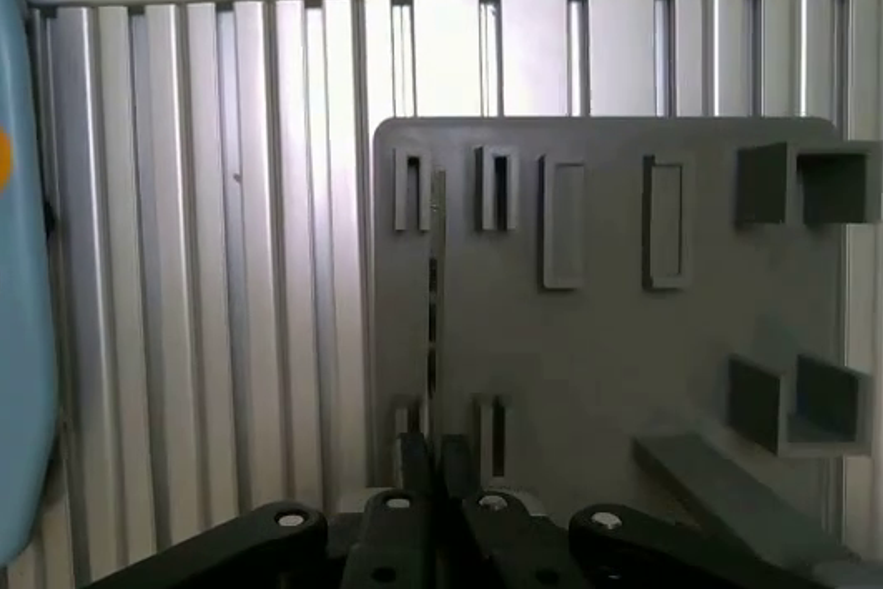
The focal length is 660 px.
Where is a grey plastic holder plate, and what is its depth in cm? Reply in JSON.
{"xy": [602, 300], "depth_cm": 29.3}
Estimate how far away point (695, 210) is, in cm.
29.0
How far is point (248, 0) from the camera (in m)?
0.29
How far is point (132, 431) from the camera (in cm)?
30.5
